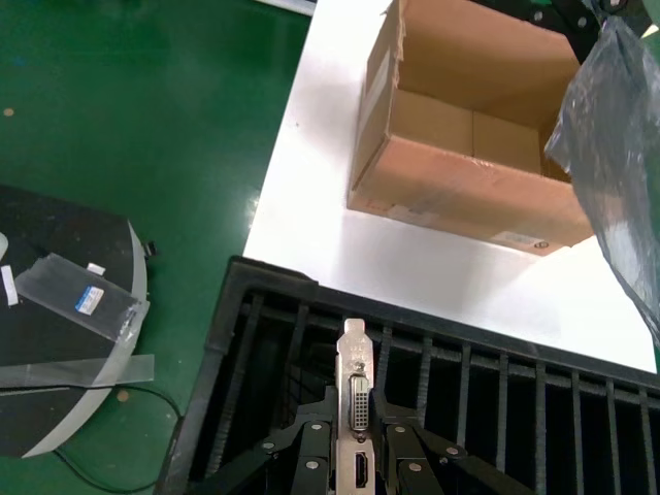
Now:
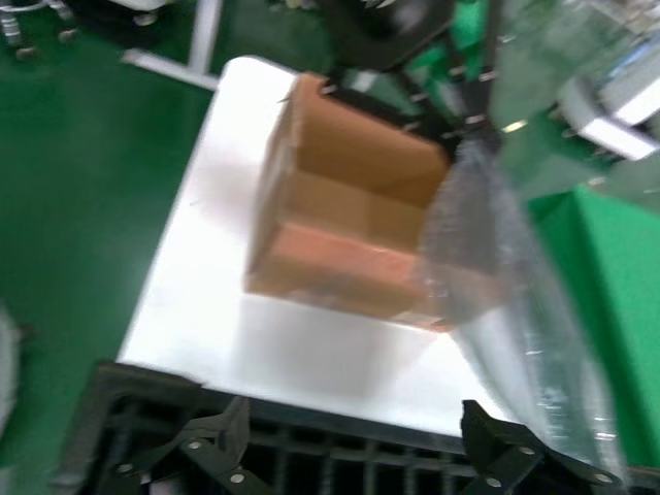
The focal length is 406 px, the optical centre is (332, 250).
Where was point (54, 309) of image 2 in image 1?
[172, 230]
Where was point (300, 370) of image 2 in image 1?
[398, 283]
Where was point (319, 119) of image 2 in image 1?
[422, 29]
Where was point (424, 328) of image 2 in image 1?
[523, 250]
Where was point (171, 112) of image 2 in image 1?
[263, 40]
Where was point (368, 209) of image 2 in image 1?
[470, 128]
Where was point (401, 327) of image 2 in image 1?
[500, 248]
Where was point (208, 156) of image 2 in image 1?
[309, 76]
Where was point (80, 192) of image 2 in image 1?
[186, 123]
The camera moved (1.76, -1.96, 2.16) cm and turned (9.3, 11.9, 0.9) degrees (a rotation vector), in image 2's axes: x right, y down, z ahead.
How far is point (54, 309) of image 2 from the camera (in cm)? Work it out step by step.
Same point in image 1: (172, 230)
Lens distortion: small
Without the rotation = (172, 230) rotated by (-9.3, -11.9, -0.9) degrees = (63, 301)
Parallax in x = 63 - 54 = 9 px, too small to triangulate
Estimated depth ≈ 103.8 cm
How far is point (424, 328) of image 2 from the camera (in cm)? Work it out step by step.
Same point in image 1: (523, 250)
Lens distortion: small
Without the rotation = (523, 250) rotated by (-9.3, -11.9, -0.9) degrees = (430, 312)
Parallax in y = 312 - 328 = -16 px
Pixels from centre = 312 - 250 = 62 px
Depth = (focal length * move down - pixels from centre * move ahead) / parallax = (406 * (-1.96) - 62 * 2.16) / (-16) = (-795.76 - 133.92) / (-16) = -929.68 / (-16) = 58.1 cm
